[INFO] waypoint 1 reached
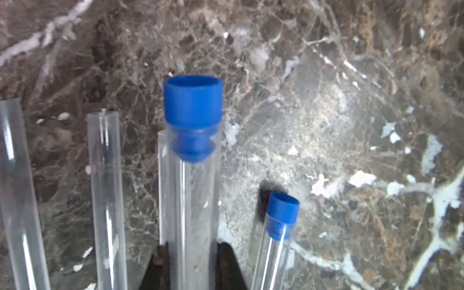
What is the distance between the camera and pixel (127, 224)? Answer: The distance from the camera to pixel (127, 224) is 0.156 m.
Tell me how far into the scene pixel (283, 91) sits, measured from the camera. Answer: Pixel (283, 91) is at a depth of 0.159 m.
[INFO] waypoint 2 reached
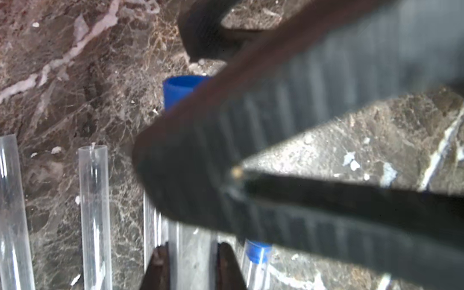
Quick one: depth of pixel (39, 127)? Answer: The estimated depth of pixel (39, 127) from the camera is 0.146 m.
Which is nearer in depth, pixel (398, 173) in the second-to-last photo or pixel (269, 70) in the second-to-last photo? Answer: The nearer to the camera, of pixel (398, 173) in the second-to-last photo and pixel (269, 70) in the second-to-last photo, is pixel (269, 70) in the second-to-last photo.
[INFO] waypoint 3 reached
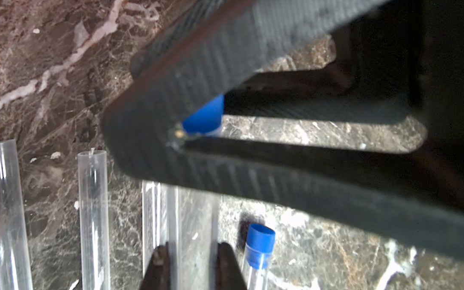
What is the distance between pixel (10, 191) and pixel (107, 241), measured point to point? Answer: Pixel (10, 191) and pixel (107, 241) are 0.059 m apart.
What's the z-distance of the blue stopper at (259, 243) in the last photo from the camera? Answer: The picture puts the blue stopper at (259, 243) in the last photo at a depth of 0.178 m.
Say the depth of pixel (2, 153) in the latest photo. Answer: The distance from the camera to pixel (2, 153) in the latest photo comes out to 0.140 m.
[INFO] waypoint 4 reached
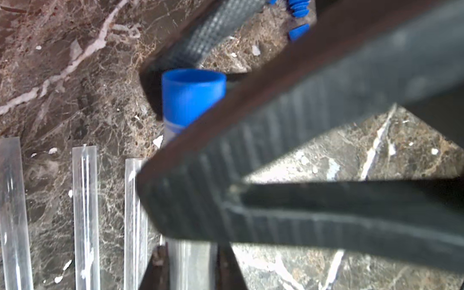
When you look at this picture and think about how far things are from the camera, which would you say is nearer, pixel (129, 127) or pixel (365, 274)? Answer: Between pixel (129, 127) and pixel (365, 274), the one more in the foreground is pixel (129, 127).
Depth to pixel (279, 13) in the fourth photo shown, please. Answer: The picture puts pixel (279, 13) in the fourth photo shown at a depth of 0.224 m.
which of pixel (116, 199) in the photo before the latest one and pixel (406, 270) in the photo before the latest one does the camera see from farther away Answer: When pixel (116, 199) in the photo before the latest one and pixel (406, 270) in the photo before the latest one are compared by camera distance, the farther is pixel (406, 270) in the photo before the latest one.
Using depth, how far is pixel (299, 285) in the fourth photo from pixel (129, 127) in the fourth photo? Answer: distance from pixel (299, 285) in the fourth photo to pixel (129, 127) in the fourth photo is roughly 0.162 m
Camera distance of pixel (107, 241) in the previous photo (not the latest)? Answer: The distance from the camera to pixel (107, 241) in the previous photo (not the latest) is 0.164 m.
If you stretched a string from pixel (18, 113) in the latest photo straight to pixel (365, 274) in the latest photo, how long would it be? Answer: Straight-line distance, pixel (18, 113) in the latest photo to pixel (365, 274) in the latest photo: 0.273 m.
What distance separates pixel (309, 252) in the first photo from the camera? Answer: The range from the camera to pixel (309, 252) in the first photo is 0.182 m.
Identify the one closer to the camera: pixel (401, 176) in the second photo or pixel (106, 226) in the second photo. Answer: Pixel (401, 176) in the second photo and pixel (106, 226) in the second photo differ in depth, and the closer of them is pixel (106, 226) in the second photo.
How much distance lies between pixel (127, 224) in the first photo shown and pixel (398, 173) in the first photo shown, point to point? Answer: A string stretched from pixel (127, 224) in the first photo shown to pixel (398, 173) in the first photo shown would measure 0.154 m.
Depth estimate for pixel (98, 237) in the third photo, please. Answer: The depth of pixel (98, 237) in the third photo is 0.162 m.
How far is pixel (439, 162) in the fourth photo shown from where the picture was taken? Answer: Pixel (439, 162) in the fourth photo shown lies at roughly 0.271 m from the camera.
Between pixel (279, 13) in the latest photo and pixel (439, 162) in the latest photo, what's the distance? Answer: As the crow flies, pixel (279, 13) in the latest photo to pixel (439, 162) in the latest photo is 0.175 m.
